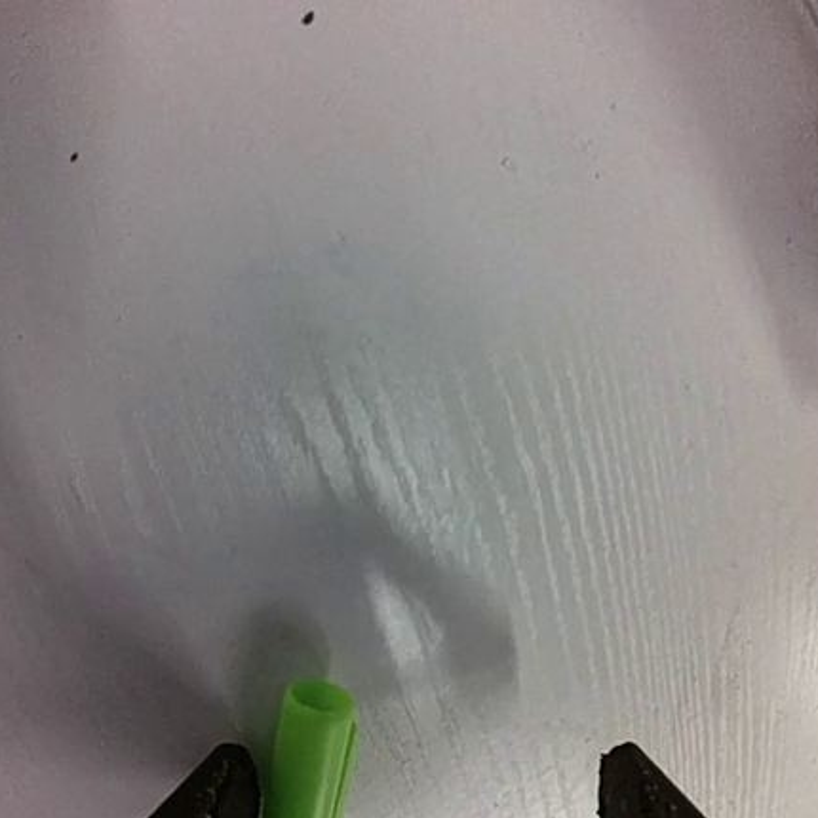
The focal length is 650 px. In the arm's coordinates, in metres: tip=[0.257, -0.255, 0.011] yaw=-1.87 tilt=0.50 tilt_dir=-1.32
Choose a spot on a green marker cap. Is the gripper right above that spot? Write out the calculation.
Green marker cap: pixel (318, 727)
Where the gripper would land: (403, 726)
Offset right in the image ~ -0.017 m
Offset up in the image ~ 0.012 m
Image right, in the arm's axes = (cos(yaw), sin(yaw)) = (cos(-1.87), sin(-1.87)) = (-0.295, -0.956)
Image up, in the arm's axes = (-sin(yaw), cos(yaw)) = (0.956, -0.295)
Move = offset right * image right + offset up * image up = -0.017 * (-0.295, -0.956) + 0.012 * (0.956, -0.295) = (0.016, 0.013) m
New position = tip + move = (0.257, -0.255) + (0.016, 0.013) = (0.273, -0.242) m
Distance to move = sqrt(0.016**2 + 0.013**2) = 0.021 m
Lined up (within 0.02 m)? 0.021 >= 0.02, so no
